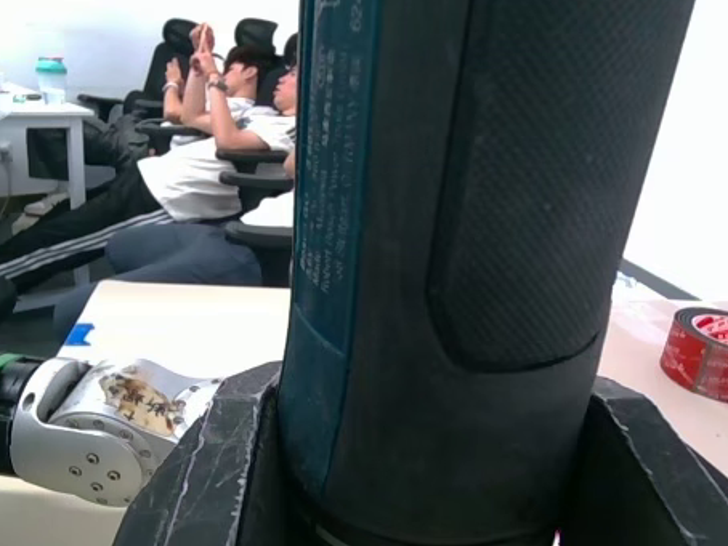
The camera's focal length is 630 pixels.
Need depth of the surface at (x=462, y=471) from the camera.
[A] 0.03 m
[B] 0.07 m
B
How do the surface at (x=289, y=489) and the surface at (x=29, y=450) compare, which is closer to the camera?
[A] the surface at (x=289, y=489)
[B] the surface at (x=29, y=450)
A
Tell me: the surface at (x=47, y=415) or the surface at (x=493, y=378), which is nearer the camera?
[A] the surface at (x=47, y=415)
[B] the surface at (x=493, y=378)
B
